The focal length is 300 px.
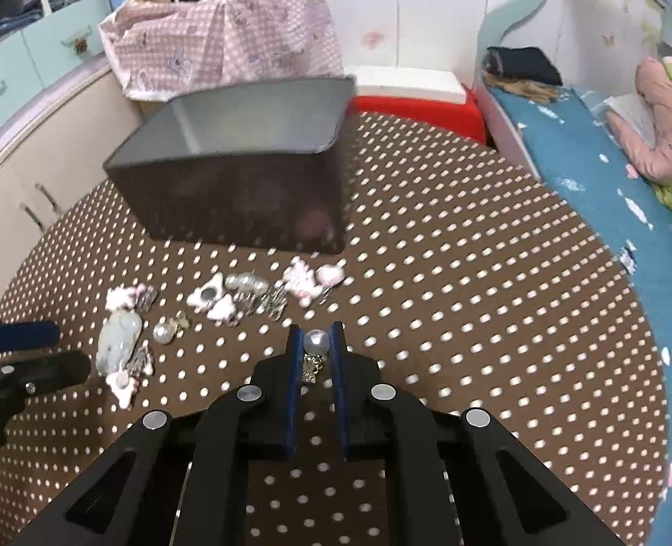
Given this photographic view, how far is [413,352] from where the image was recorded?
0.14 metres

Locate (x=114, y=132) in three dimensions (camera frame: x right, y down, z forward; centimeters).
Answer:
(-69.8, -44.6, 69.7)

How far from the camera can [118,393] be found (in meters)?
0.12

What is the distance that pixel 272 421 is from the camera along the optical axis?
0.225 feet

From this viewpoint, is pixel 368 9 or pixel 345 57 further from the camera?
pixel 345 57

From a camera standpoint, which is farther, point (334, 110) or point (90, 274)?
point (90, 274)

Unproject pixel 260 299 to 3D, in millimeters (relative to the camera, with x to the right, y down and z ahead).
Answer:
(-40, 14, 157)

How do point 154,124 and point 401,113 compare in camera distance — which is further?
point 401,113

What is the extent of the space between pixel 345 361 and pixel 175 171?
4.84 inches

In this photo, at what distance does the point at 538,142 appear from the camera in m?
0.73

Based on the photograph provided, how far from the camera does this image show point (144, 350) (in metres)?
0.14

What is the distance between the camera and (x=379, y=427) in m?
0.07

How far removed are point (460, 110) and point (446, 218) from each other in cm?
110.6

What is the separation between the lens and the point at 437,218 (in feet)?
0.60

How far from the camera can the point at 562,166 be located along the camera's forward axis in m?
0.66

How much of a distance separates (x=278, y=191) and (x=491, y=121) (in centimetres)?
124.4

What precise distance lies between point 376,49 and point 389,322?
1.47 meters
